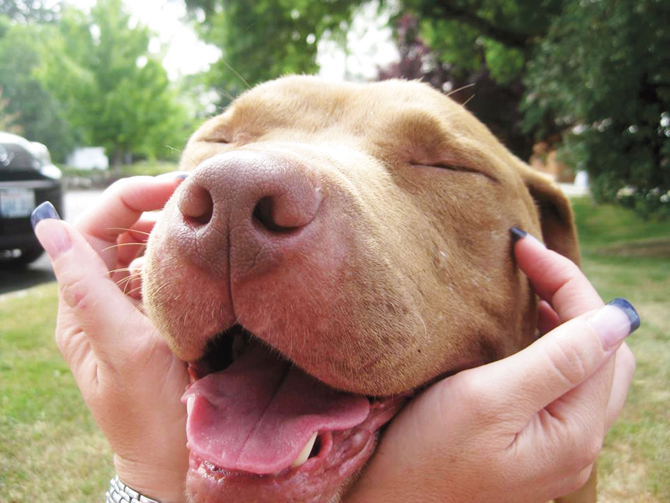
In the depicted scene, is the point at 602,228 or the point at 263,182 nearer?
the point at 263,182

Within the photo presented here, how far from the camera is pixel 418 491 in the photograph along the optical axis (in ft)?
6.17

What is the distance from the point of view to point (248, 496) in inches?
63.1

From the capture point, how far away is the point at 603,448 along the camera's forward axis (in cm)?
359

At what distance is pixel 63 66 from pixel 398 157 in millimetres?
39069

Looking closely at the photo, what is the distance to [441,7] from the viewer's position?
14875 mm

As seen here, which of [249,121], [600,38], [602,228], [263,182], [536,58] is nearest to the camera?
[263,182]

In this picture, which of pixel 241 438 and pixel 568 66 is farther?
pixel 568 66

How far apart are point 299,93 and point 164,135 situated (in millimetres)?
39287

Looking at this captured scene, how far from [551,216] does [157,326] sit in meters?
2.29

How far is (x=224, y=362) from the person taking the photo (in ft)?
6.96

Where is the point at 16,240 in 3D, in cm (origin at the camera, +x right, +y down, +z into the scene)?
(-389, -13, 729)

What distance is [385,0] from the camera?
48.9 feet

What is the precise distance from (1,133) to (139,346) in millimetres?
6425

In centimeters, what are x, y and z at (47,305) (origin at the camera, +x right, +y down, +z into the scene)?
(-295, 56, 612)

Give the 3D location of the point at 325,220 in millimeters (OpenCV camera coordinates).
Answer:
(-25, -82, 1579)

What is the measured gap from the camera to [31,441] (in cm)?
318

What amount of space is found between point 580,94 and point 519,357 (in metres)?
10.7

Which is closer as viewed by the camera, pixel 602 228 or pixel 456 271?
pixel 456 271

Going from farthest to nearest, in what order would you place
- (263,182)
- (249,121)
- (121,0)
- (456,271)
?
(121,0) → (249,121) → (456,271) → (263,182)

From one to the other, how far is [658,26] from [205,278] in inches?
426

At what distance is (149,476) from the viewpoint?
2.16 metres

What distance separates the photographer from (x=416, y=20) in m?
17.0
